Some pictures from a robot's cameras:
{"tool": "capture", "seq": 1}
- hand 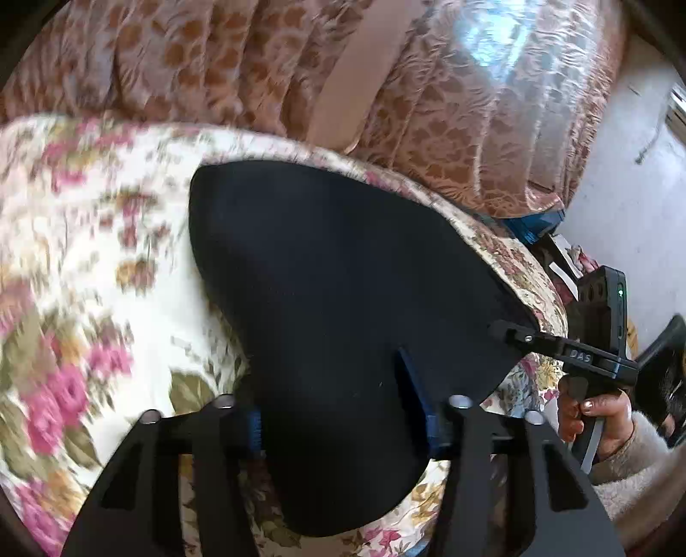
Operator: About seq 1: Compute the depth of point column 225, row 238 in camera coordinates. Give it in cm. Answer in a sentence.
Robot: Its depth is about 14.4cm.
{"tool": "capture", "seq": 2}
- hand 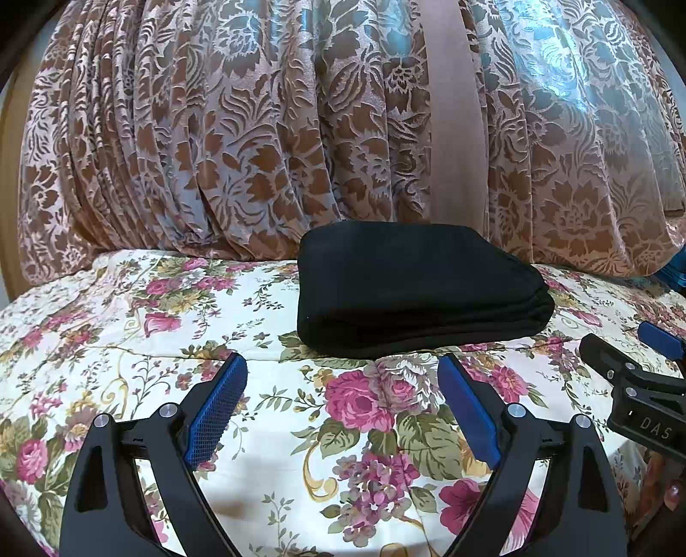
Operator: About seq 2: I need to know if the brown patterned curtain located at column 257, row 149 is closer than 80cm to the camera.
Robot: Yes
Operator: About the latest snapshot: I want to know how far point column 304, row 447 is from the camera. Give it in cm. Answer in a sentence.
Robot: Its depth is about 14.0cm.
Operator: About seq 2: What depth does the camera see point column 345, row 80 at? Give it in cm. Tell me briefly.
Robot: 33.2cm from the camera.
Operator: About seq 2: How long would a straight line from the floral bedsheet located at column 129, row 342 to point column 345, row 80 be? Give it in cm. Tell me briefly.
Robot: About 48.1cm.
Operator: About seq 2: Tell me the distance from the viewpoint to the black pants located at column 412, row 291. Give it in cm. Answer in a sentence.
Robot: The black pants located at column 412, row 291 sit about 22.6cm away.
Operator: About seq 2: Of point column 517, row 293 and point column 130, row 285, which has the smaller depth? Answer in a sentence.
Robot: That would be point column 517, row 293.
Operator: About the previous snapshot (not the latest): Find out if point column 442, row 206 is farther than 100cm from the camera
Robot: No
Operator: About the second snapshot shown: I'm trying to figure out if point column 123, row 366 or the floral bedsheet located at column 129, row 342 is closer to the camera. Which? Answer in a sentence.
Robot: Point column 123, row 366 is nearer.
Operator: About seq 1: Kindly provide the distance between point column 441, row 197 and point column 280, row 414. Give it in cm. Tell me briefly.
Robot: 75.2cm
